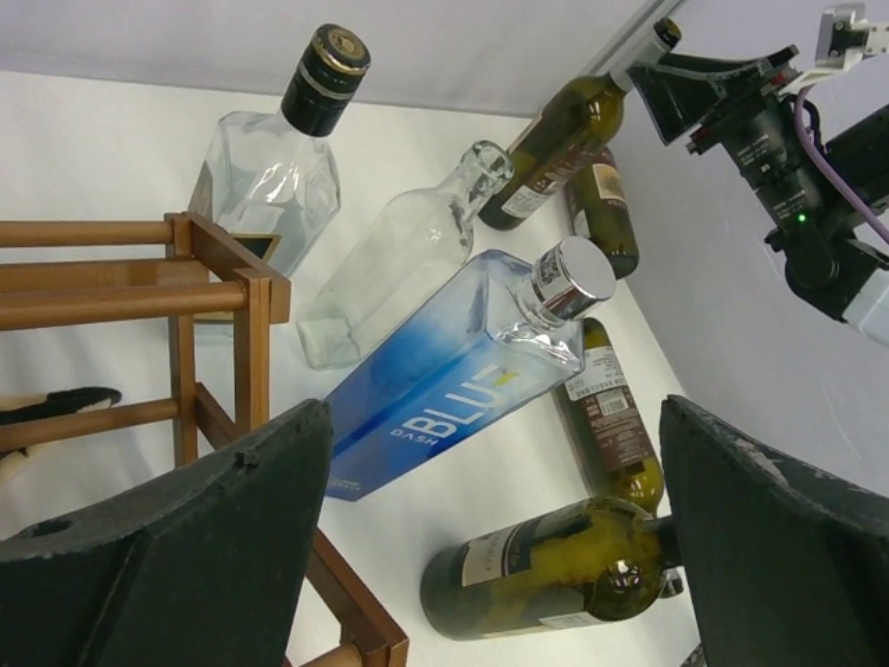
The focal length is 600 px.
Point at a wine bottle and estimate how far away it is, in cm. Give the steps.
Position in the image: (575, 124)
Edges: (554, 97), (603, 147)
Size in the image = √((603 - 554)² + (147 - 97)²) = 70 px
True size ≈ 7.2 cm
Distance = focal length · true size / size in the image = 600 · 7.2 / 70 = 61.7 cm
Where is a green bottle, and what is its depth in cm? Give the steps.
Position in the image: (596, 402)
Edges: (571, 434), (636, 410)
Size in the image = √((636 - 571)² + (434 - 410)²) = 69 px
True size ≈ 7.3 cm
Distance = focal length · true size / size in the image = 600 · 7.3 / 69 = 63.5 cm
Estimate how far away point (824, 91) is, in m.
0.70
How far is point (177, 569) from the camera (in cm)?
7.8
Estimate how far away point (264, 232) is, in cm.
34.9
